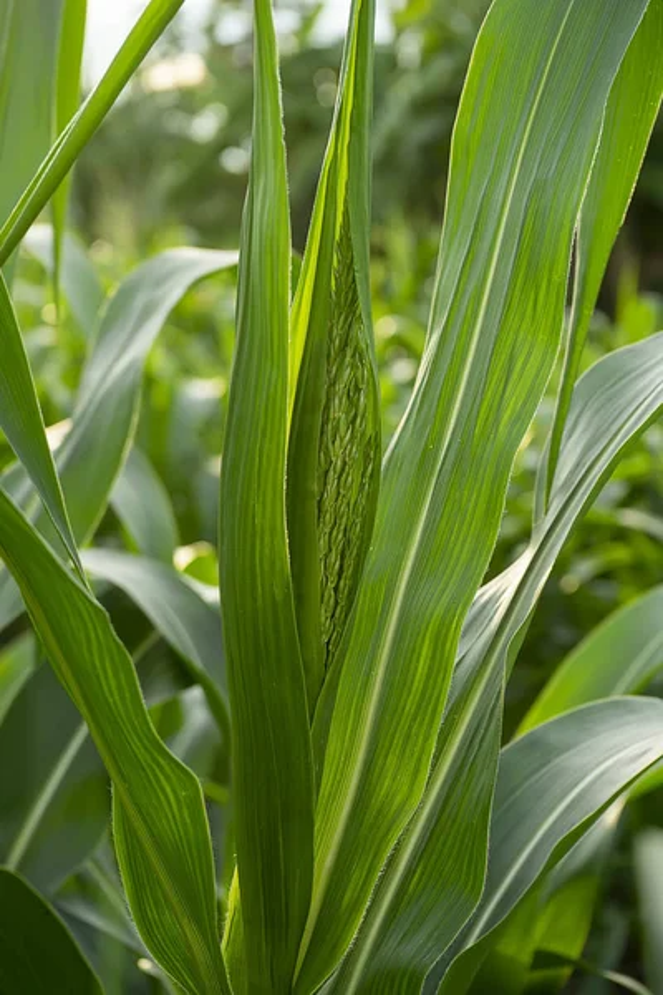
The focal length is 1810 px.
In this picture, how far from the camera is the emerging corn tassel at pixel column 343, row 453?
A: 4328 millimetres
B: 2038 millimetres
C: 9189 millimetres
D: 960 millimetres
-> D: 960 millimetres
